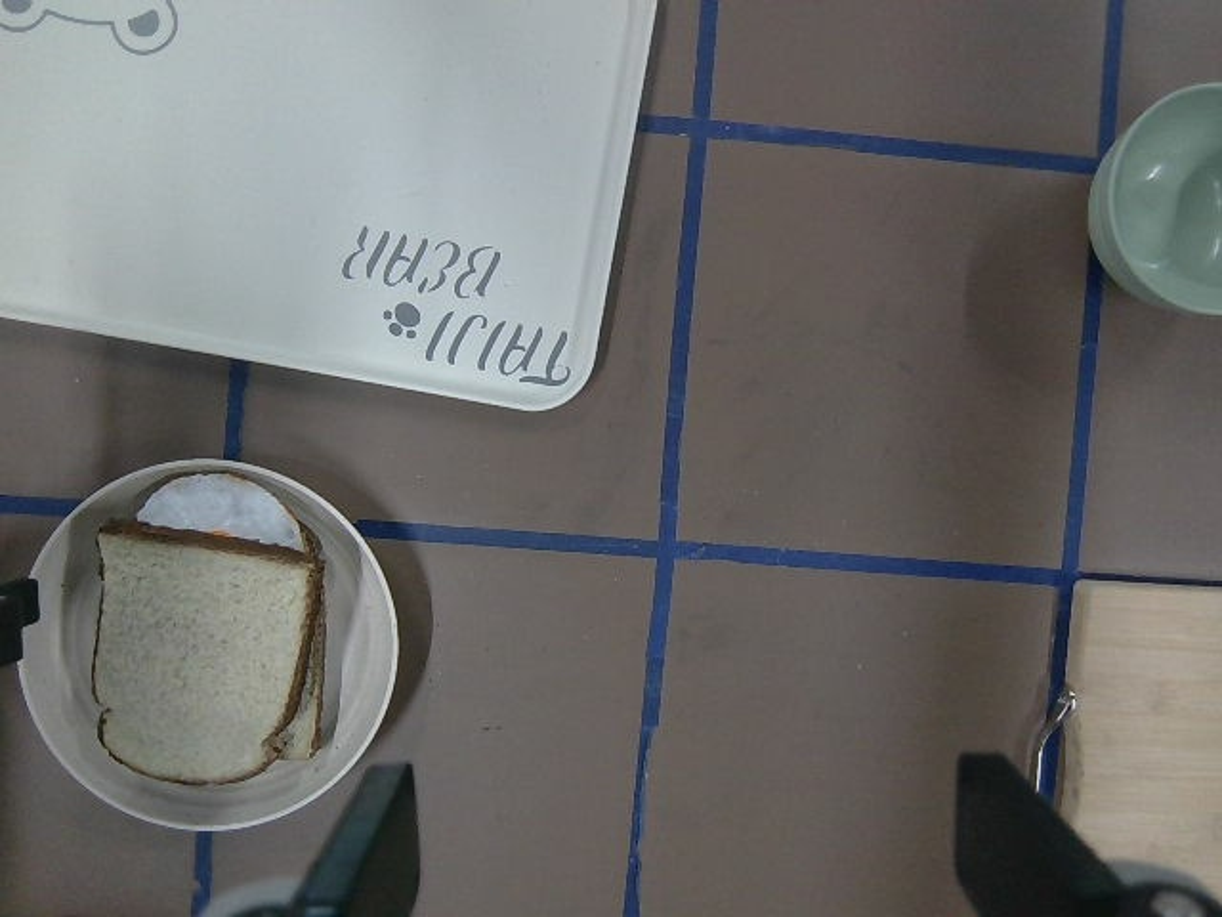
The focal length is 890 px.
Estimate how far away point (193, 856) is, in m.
0.502
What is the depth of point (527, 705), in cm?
50.3
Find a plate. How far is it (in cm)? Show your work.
Location: (363, 631)
Edges: (185, 827), (237, 462)
Apparent size = √((237 - 185)² + (827 - 462)²) = 369 px
Real size ≈ 20.1 cm
Distance from the camera = focal length × real size / apparent size = 890 × 20.1 / 369 = 48.5 cm
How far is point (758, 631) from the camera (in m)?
0.507
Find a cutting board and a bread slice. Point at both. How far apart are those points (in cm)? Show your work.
Cutting board: pixel (1142, 734), depth ≈ 50.4 cm
Bread slice: pixel (210, 616), depth ≈ 45.4 cm
Difference across the image ≈ 51.3 cm
Depth difference = 50.4 - 45.4 = 5.0 cm
Distance = √(difference across the image² + depth difference²) = √(51.3² + 5.0²) = 51.5 cm
